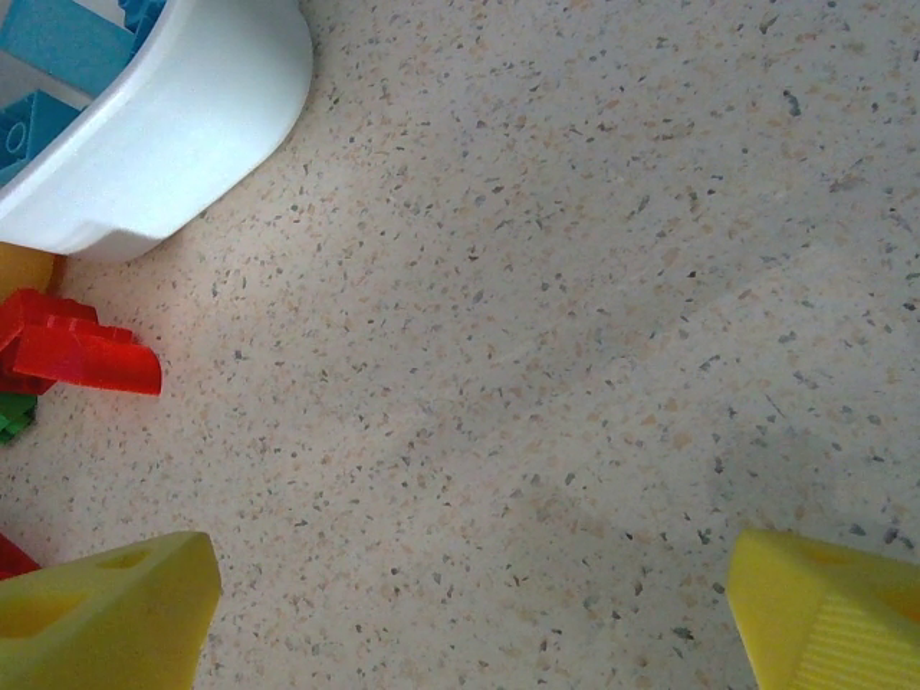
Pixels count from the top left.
Distance from the claw tips to the red lego @ (55,341) is estimated at 19.8 centimeters.
